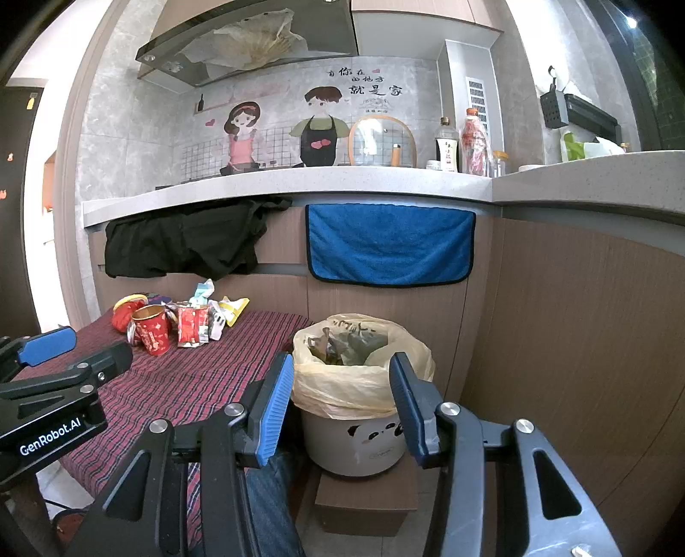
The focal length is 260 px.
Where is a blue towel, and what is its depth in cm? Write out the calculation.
Location: (355, 242)
Edge pixels: (388, 286), (391, 204)
Apparent span = √((391 - 388)² + (286 - 204)²) = 82 px
Real span ≈ 17.3 cm
Distance from the camera = focal length × real span / apparent span = 260 × 17.3 / 82 = 54.9 cm
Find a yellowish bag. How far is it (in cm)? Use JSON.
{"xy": [329, 391], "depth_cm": 38.2}
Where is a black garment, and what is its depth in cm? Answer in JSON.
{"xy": [320, 155], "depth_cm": 103.1}
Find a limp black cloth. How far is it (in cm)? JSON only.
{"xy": [208, 240], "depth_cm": 55.6}
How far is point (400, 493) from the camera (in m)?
0.415
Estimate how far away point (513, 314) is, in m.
0.414
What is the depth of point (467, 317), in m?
0.568
